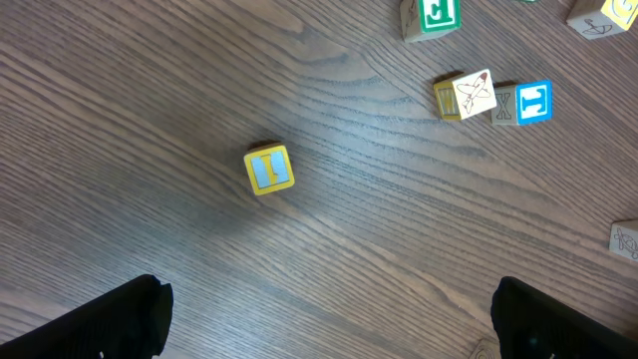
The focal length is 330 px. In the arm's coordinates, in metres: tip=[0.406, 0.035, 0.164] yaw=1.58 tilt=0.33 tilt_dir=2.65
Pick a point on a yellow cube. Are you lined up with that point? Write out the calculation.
Yellow cube: at (266, 160)
Where the gripper would land: (285, 187)
Gap right in the image ≈ -0.015 m
Gap up in the image ≈ 0.025 m
Image right, in the arm's axes = (cos(yaw), sin(yaw)) = (cos(1.58), sin(1.58)) = (-0.009, 1.000)
Image up, in the arm's axes = (-sin(yaw), cos(yaw)) = (-1.000, -0.009)
Move = gap right × image right + gap up × image up = -0.015 × (-0.009, 1.000) + 0.025 × (-1.000, -0.009) = (-0.025, -0.015) m
Target = tip + move = (0.406, 0.035) + (-0.025, -0.015) = (0.381, 0.020) m
Distance to move = √((-0.025)² + (-0.015)²) = 0.029 m
Lined up (within 0.02 m)? 0.029 ≥ 0.02, so no
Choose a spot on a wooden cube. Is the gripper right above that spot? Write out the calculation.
Wooden cube: at (431, 16)
Where the gripper would land: (285, 187)
Gap right in the image ≈ 0.099 m
Gap up in the image ≈ 0.125 m
Image right, in the arm's axes = (cos(yaw), sin(yaw)) = (cos(1.58), sin(1.58)) = (-0.009, 1.000)
Image up, in the arm's axes = (-sin(yaw), cos(yaw)) = (-1.000, -0.009)
Move = gap right × image right + gap up × image up = 0.099 × (-0.009, 1.000) + 0.125 × (-1.000, -0.009) = (-0.126, 0.098) m
Target = tip + move = (0.406, 0.035) + (-0.126, 0.098) = (0.280, 0.133) m
Distance to move = √((-0.126)² + 0.098²) = 0.160 m
Lined up (within 0.02 m)? 0.160 ≥ 0.02, so no
